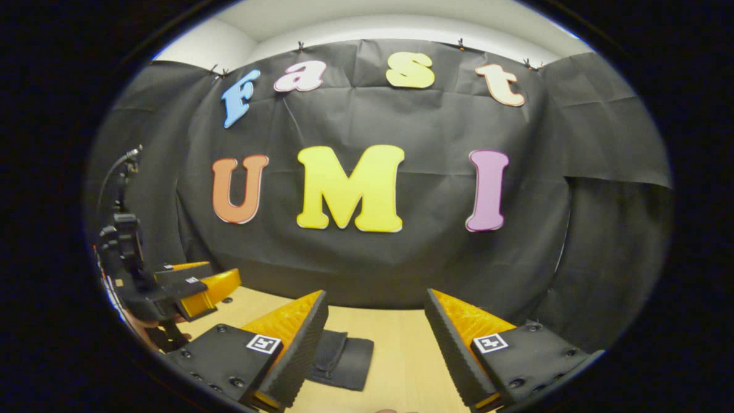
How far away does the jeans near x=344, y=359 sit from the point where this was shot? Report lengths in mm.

367 millimetres

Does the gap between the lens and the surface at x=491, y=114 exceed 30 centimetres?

Yes

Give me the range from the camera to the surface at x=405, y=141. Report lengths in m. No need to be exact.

0.62 metres

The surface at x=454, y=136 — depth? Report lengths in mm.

607 millimetres

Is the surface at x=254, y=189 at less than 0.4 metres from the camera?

No

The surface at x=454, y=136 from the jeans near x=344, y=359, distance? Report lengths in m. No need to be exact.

0.86 metres

